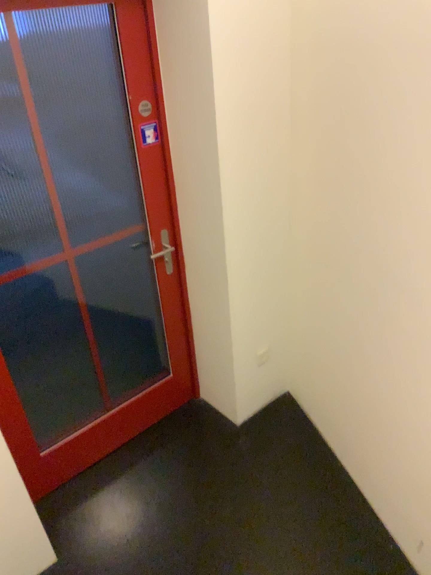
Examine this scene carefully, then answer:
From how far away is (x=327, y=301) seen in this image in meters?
2.04

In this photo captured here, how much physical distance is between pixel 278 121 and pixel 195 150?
0.35 meters

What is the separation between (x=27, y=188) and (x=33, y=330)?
103cm

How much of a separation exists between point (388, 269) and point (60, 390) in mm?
2110

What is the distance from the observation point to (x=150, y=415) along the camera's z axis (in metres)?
2.57

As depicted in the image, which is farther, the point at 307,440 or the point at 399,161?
the point at 307,440

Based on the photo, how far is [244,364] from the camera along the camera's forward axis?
239 cm

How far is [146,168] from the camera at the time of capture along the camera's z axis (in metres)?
2.05

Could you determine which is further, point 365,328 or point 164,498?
point 164,498

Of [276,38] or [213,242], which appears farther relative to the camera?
[213,242]

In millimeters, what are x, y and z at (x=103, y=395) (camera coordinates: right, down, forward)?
(-645, 661, 2797)

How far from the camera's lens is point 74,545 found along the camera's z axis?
205 cm

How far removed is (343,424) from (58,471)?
1.34 meters

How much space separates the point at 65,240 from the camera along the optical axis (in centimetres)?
204

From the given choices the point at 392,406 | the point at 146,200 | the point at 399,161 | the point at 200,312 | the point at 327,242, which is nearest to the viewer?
the point at 399,161

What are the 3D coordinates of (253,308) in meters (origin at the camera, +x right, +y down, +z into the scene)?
(0.18, 0.12, 2.28)

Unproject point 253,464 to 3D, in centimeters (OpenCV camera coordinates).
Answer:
(19, 89, 234)

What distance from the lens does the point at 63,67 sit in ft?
8.57

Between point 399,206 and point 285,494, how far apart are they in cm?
142

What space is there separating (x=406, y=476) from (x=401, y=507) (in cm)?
17

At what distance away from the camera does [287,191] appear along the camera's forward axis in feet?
6.95

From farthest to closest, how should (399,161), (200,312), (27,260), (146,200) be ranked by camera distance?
(27,260)
(200,312)
(146,200)
(399,161)

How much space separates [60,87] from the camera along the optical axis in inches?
107
